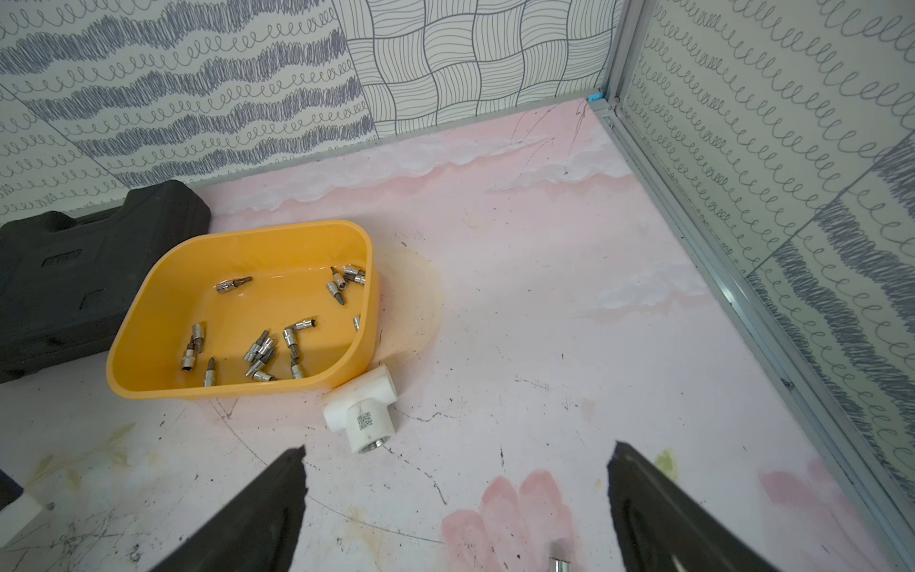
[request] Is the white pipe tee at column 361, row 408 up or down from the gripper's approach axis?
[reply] Go down.
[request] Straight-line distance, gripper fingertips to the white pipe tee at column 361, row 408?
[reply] 202 millimetres away.
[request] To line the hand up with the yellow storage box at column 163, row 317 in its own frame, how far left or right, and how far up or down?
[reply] Move 312 millimetres left and 98 millimetres down.
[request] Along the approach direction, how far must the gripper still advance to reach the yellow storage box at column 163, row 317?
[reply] 223 millimetres more.
